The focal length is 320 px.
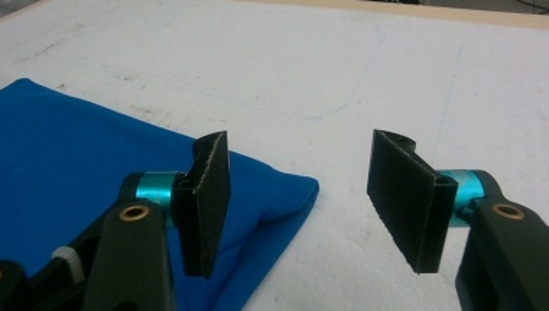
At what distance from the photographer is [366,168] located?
8.29 inches

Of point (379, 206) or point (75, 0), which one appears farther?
point (75, 0)

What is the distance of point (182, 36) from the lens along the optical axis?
1.262ft

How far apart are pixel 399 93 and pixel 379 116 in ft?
0.114

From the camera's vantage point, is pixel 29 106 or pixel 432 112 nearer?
pixel 432 112

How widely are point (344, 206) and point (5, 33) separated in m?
0.576

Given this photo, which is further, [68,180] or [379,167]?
[68,180]

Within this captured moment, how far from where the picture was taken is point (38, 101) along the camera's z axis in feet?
0.995

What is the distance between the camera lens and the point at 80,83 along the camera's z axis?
13.24 inches

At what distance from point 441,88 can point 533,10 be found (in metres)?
1.945

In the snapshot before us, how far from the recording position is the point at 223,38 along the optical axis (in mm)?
369

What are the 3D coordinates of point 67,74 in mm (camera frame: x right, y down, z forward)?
(-238, -93, 354)

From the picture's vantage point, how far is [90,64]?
1.193ft

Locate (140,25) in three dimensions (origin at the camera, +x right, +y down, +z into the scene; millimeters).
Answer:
(-184, -179, 428)

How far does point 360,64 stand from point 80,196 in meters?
0.259

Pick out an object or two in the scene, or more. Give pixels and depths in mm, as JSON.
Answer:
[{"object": "blue cloth", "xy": [49, 151], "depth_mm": 259}]

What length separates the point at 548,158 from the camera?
20.0cm

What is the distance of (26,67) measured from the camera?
381 mm
